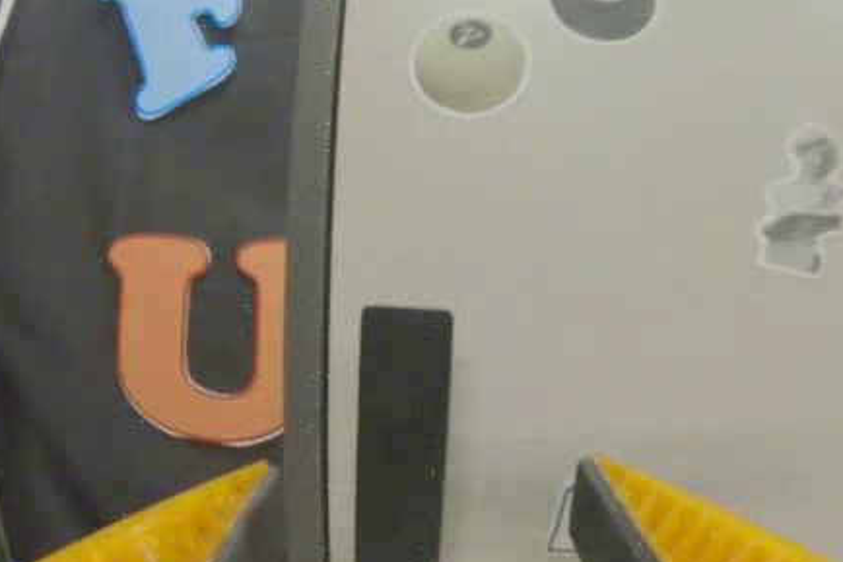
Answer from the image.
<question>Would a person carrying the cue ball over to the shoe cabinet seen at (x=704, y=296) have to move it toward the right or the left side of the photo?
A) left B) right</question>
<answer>B</answer>
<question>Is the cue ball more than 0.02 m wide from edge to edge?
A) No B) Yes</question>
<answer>B</answer>
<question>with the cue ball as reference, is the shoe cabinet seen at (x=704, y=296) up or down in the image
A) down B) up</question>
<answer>A</answer>
